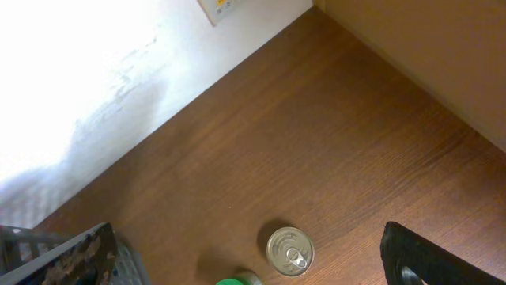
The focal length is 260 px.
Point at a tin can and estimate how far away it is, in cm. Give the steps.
Pixel: (290, 248)
Endpoints: (273, 233), (307, 268)
Span in the image = √((307 − 273)² + (268 − 233)²) = 49 px
Physical span ≈ 7.4 cm
Distance from the camera = focal length × physical span / span in the image = 260 × 7.4 / 49 = 39.3 cm
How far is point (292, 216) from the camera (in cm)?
45.8
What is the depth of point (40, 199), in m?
0.568
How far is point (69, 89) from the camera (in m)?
0.418
